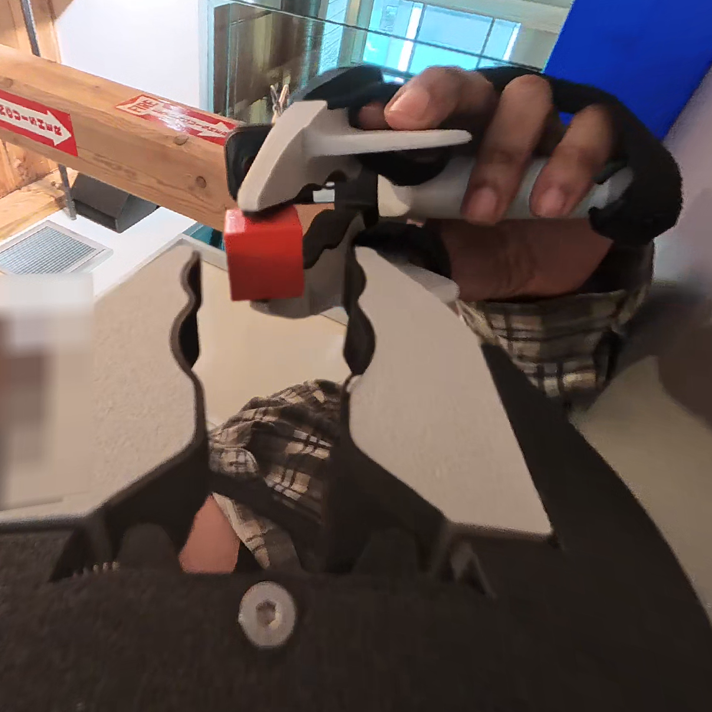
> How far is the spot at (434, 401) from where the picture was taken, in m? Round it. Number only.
0.09
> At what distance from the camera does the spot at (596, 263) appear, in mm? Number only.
233
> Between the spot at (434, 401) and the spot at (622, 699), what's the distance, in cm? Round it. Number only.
4
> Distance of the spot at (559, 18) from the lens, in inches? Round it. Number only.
154
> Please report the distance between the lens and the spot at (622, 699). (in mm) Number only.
55
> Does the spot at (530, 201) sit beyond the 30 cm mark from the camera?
no
